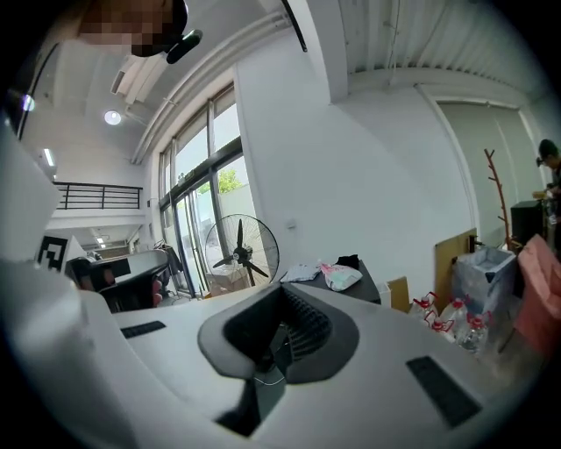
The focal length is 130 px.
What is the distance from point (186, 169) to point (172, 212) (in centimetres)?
119.3

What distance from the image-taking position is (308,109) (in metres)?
1.224

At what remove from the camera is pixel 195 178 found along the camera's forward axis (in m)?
2.424

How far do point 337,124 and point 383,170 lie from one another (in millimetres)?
661

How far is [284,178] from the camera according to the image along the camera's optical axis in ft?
4.591

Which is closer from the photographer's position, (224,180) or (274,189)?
(274,189)

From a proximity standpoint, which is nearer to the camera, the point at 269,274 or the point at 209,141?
the point at 269,274

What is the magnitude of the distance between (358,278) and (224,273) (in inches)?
61.14

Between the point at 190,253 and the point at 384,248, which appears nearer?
the point at 384,248

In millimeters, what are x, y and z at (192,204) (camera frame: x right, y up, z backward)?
(-1991, 367, -2616)

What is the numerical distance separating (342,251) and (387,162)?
0.975 metres

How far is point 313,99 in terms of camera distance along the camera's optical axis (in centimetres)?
119.0

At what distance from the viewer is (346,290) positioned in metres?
0.562

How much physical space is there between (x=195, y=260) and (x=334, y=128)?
11.137ft

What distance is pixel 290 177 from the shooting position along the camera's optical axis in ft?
4.499

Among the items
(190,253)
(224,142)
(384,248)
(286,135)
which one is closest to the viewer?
(384,248)

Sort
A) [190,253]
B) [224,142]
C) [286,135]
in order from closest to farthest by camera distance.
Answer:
[286,135] < [224,142] < [190,253]

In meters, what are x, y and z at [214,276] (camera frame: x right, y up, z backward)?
(-0.899, -0.740, -1.580)

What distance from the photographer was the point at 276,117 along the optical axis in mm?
1375

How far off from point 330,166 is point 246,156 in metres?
1.038

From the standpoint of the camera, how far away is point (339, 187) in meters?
1.196

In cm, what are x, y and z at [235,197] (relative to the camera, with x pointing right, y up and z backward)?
(-77.1, 39.1, -211.5)

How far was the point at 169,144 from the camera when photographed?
3226 mm
